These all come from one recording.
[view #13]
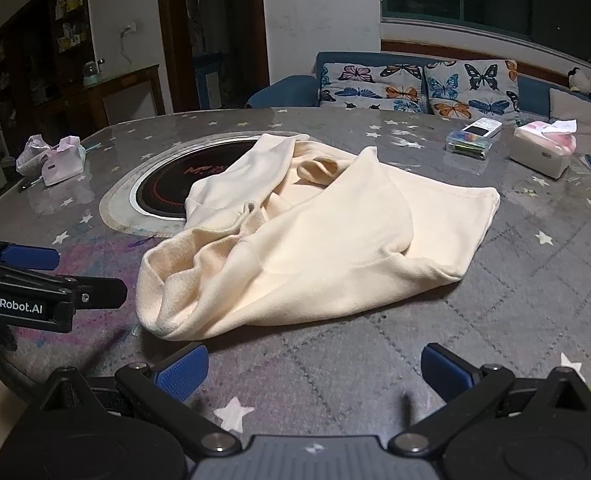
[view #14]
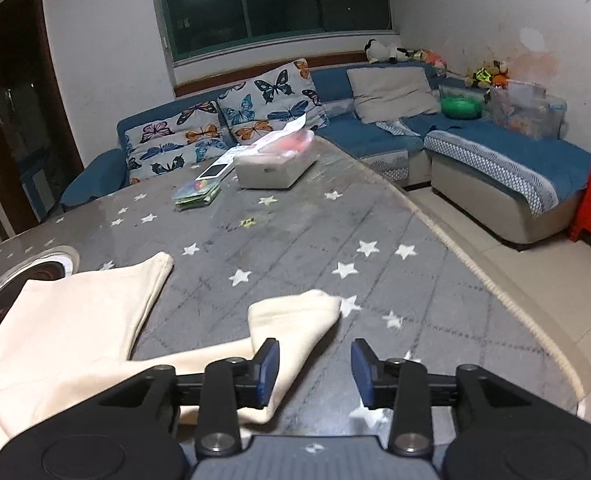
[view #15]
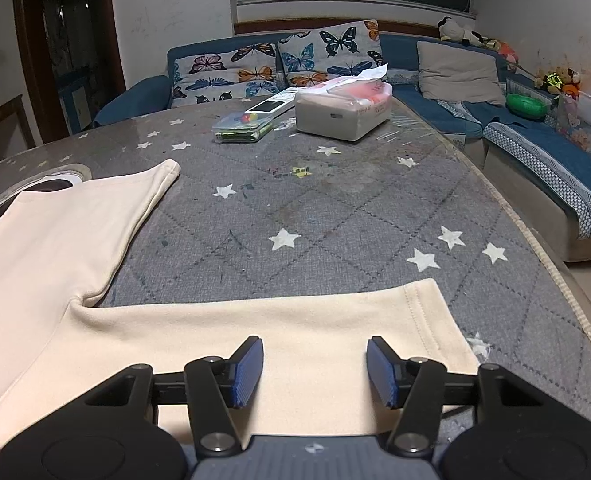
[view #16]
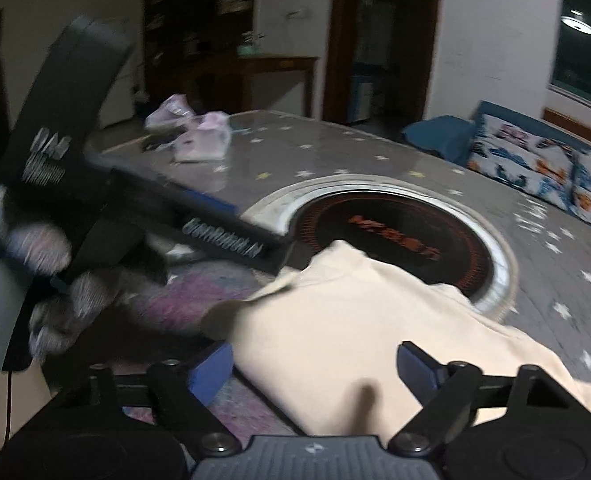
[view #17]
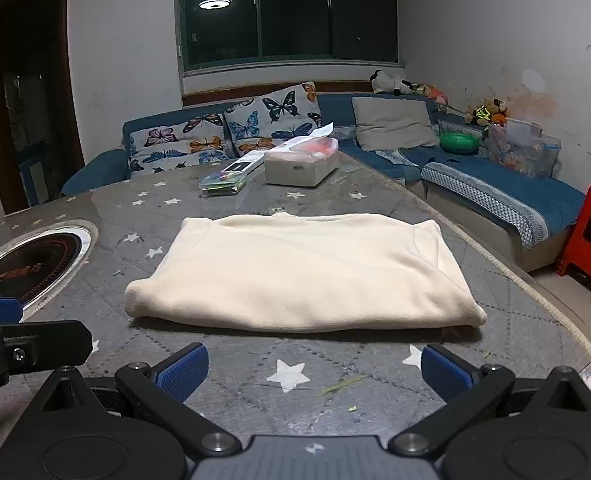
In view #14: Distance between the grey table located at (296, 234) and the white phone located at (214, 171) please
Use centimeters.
26.9cm
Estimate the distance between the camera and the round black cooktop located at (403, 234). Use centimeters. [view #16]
36.1cm
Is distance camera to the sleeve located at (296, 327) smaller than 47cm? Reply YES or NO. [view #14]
YES
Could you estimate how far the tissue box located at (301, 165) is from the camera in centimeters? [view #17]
48.6cm
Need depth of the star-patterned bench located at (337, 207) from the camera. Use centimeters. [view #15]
27.0cm
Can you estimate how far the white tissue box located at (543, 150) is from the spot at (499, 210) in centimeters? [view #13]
18.4cm
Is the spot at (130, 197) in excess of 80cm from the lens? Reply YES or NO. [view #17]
NO
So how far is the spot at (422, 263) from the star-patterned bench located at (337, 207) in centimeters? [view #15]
8.8cm
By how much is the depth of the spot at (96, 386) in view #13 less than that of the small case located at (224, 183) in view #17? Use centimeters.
41.2cm
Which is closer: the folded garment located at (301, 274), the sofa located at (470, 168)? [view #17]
The folded garment
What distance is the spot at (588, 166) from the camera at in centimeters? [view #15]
103.1cm
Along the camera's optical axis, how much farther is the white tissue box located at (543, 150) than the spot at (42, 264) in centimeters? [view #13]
14.4cm
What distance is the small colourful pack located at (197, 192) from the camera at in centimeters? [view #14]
47.9cm
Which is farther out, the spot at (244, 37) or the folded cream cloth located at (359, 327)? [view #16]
The spot at (244, 37)
